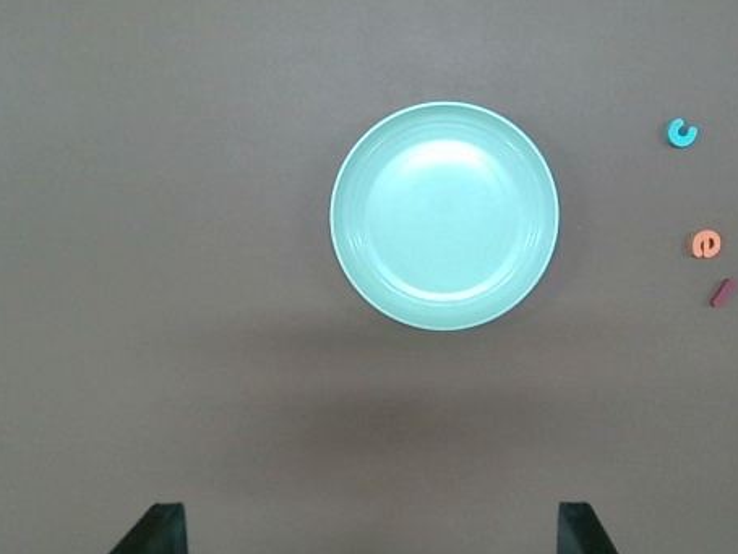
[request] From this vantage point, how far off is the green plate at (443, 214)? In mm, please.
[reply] 554
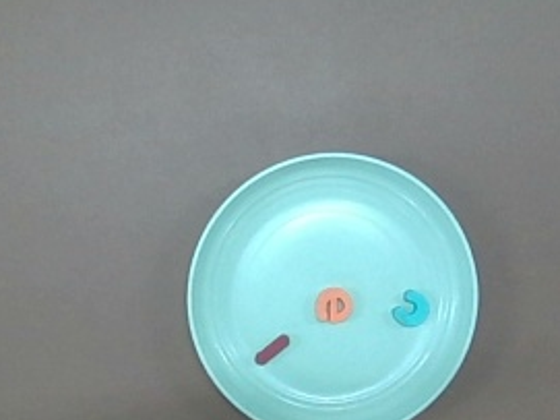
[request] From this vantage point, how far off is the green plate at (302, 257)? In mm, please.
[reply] 560
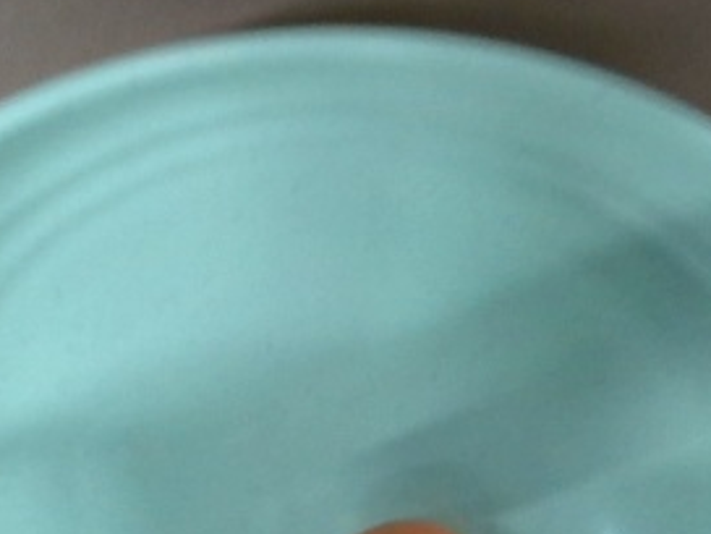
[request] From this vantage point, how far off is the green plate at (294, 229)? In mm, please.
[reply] 152
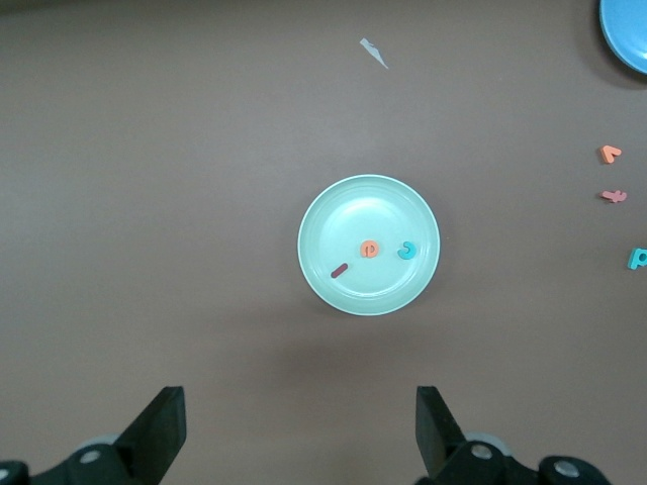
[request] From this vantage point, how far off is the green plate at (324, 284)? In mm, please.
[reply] 559
